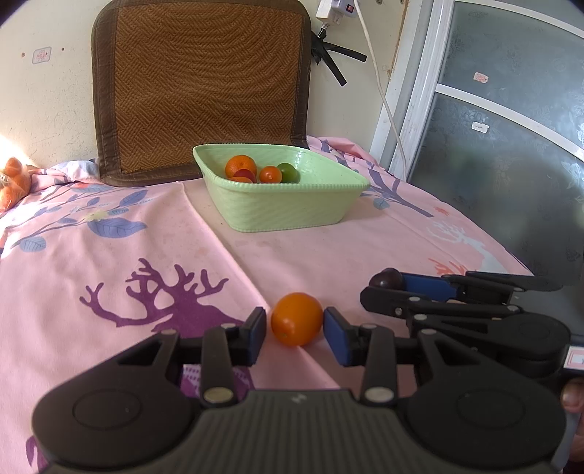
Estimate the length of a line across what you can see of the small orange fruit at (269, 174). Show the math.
Real size ≈ 2.9 cm
Edges: (259, 174), (281, 174)
Size in pixels = 281 − 259 = 22 px
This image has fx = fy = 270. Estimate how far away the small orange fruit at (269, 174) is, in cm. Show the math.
Depth = focal length × real size ÷ size in pixels = 270 × 2.9 ÷ 22 = 35.6 cm
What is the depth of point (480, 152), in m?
0.470
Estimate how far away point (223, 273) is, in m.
0.198
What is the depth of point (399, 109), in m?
0.600
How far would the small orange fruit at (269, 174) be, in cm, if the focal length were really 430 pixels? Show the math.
Depth = focal length × real size ÷ size in pixels = 430 × 2.9 ÷ 22 = 56.7 cm
